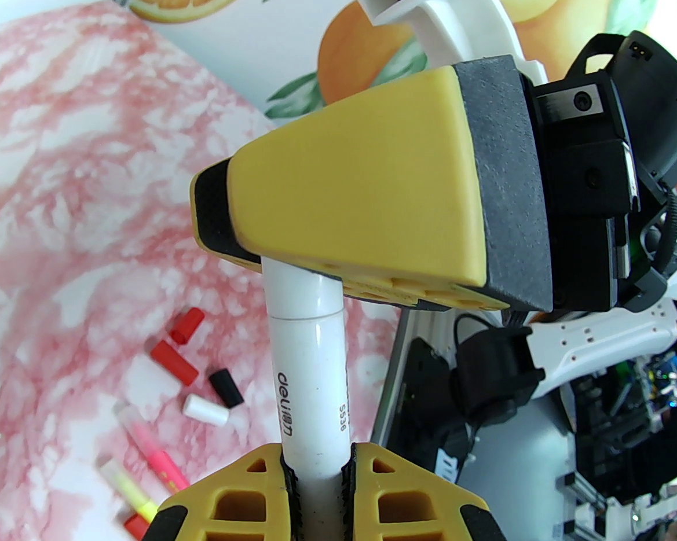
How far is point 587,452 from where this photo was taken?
2420 mm

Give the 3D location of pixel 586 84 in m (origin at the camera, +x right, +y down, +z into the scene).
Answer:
(0.072, -0.053, 0.084)

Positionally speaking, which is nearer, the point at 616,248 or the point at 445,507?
the point at 445,507

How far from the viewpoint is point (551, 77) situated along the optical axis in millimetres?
434

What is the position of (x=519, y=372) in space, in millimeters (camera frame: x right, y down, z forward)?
(162, 90, 313)

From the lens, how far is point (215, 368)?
0.293 meters

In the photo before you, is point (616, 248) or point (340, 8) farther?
point (340, 8)

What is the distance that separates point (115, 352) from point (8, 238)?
129mm

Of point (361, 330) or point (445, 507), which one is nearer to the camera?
point (445, 507)

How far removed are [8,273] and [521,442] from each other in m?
0.701

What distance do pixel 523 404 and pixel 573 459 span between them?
0.567 m

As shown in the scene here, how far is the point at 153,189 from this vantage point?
342 mm

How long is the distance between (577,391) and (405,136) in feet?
12.259

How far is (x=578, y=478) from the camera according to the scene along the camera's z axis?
1.907 ft

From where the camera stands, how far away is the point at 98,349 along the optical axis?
0.234 meters

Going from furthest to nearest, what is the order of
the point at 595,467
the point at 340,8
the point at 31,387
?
the point at 595,467 → the point at 340,8 → the point at 31,387

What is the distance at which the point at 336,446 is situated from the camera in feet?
0.237

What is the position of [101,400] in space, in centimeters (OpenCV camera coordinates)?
(-15.9, 8.9, 21.7)

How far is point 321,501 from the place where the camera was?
0.070 m

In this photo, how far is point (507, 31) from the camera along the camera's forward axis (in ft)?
0.350

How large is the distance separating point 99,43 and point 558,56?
2.105ft

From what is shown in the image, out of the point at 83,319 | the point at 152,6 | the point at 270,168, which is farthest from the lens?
the point at 152,6

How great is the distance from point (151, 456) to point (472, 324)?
52.9cm
